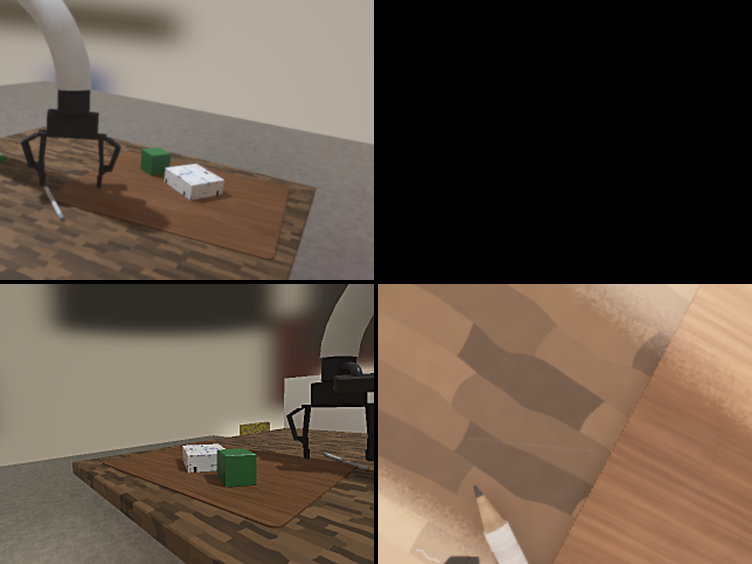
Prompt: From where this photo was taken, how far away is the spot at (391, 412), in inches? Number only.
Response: 5.8

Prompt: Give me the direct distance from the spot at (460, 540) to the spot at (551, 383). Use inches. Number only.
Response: 2.2

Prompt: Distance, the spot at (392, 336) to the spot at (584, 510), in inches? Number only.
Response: 2.8

